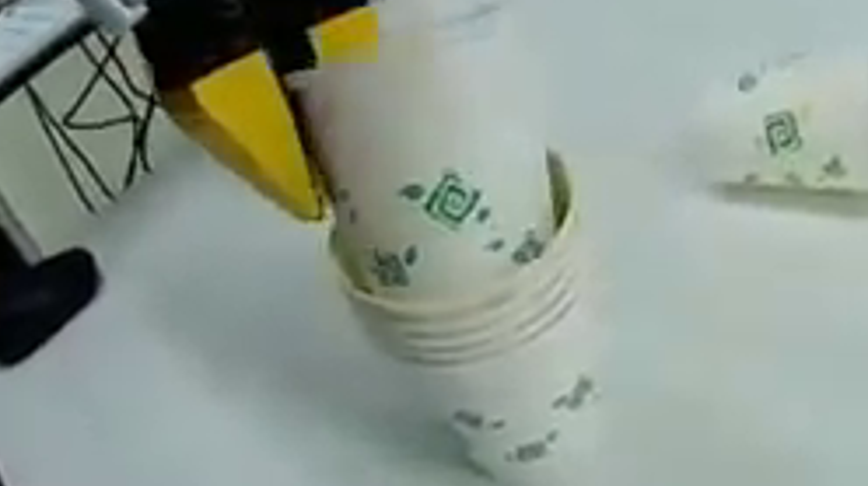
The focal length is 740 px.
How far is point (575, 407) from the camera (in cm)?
23.3
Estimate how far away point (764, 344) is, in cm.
27.1
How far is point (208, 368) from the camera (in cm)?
34.6
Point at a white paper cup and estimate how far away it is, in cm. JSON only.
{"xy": [425, 124], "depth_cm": 17.4}
